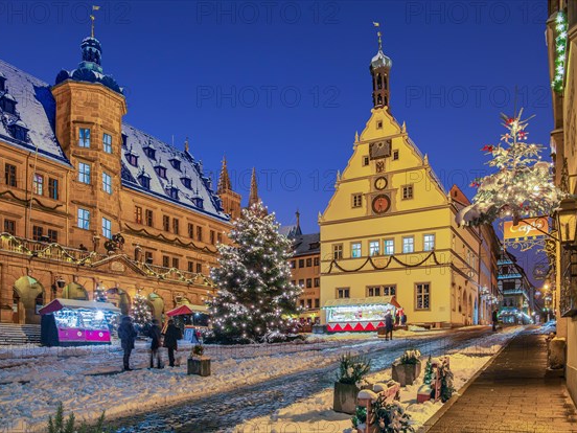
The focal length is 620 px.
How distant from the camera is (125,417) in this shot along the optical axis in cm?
1242

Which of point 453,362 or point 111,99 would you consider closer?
point 453,362

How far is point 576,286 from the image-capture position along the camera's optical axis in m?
9.67

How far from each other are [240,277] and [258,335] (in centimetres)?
352

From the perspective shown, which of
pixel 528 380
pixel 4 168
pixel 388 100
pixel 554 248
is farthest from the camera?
pixel 388 100

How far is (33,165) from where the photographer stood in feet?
137

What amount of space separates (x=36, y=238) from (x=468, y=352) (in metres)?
29.7

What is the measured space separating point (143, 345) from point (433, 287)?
25290 mm

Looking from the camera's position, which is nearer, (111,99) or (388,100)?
(111,99)

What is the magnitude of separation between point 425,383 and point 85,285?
32845 mm

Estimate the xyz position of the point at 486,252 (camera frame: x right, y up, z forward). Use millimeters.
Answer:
(25138, -4577, 78211)

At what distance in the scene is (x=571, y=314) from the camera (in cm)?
1125

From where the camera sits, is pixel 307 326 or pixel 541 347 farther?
pixel 307 326

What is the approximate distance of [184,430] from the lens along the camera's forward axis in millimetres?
10868

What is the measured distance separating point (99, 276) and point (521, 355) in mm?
29135

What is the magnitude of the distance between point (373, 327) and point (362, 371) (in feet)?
114

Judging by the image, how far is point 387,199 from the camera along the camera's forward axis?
52.2 metres

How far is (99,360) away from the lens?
2333cm

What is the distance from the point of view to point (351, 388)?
11817 millimetres

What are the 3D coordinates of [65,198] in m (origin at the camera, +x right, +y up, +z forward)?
(-15.84, 1.30, 44.27)

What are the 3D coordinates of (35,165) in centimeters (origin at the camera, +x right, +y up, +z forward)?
(-1703, 341, 4192)

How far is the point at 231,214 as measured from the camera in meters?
73.9

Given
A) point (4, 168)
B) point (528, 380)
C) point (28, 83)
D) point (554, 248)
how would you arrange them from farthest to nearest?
point (28, 83) → point (4, 168) → point (554, 248) → point (528, 380)
